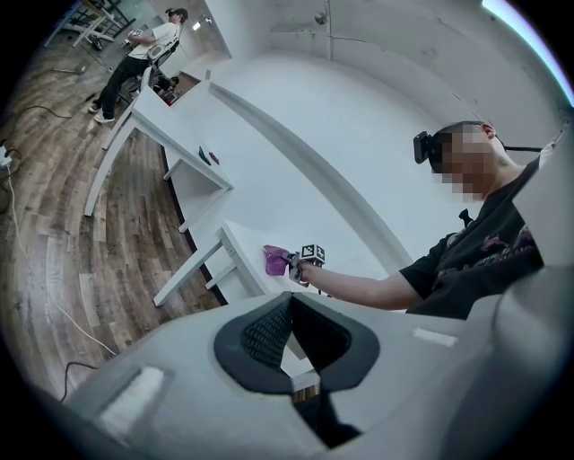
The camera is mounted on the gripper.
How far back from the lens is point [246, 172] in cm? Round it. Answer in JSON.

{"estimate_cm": 122}

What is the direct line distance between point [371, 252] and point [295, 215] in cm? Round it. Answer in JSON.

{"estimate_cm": 66}

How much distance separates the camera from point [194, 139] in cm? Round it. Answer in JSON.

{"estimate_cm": 97}

